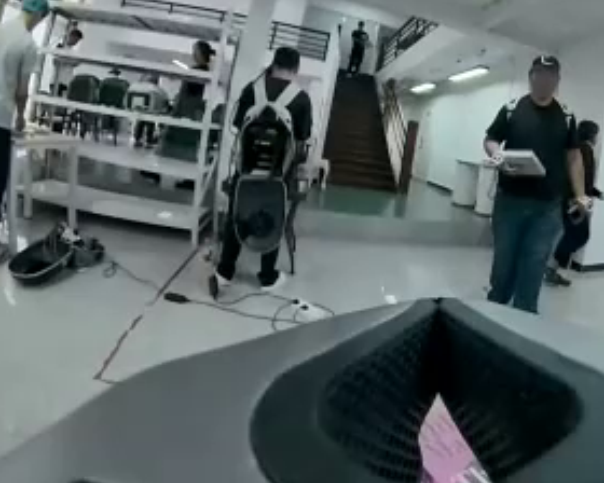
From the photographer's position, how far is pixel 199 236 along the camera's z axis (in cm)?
328.7

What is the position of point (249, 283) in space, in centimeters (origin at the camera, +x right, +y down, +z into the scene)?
(-37.7, 30.0, 251.5)

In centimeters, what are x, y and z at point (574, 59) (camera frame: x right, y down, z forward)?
(317.0, -210.1, 250.0)

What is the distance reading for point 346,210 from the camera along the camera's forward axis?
3792 mm

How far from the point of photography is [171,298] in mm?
2192

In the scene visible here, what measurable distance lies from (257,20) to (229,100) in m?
0.86

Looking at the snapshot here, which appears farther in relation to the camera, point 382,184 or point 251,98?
point 382,184

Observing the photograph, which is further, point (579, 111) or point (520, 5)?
point (579, 111)

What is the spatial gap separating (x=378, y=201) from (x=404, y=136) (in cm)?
135.5

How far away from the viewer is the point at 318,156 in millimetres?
5058

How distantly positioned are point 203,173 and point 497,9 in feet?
11.07

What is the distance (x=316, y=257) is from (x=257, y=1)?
259.8cm

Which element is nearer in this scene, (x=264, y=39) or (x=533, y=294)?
(x=533, y=294)

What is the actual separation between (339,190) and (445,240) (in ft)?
5.77

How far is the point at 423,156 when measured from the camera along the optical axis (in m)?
5.51

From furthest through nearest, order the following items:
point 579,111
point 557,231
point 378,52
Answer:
point 378,52
point 579,111
point 557,231

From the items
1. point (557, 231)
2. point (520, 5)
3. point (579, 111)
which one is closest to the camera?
point (557, 231)

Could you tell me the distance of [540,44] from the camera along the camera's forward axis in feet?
8.99

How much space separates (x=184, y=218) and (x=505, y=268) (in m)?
2.71

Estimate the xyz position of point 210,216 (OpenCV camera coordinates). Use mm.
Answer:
(-940, -231, 3554)

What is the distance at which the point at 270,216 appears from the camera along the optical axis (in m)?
2.12

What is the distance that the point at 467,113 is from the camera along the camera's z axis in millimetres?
4458

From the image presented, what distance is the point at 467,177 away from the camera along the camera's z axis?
435.0cm
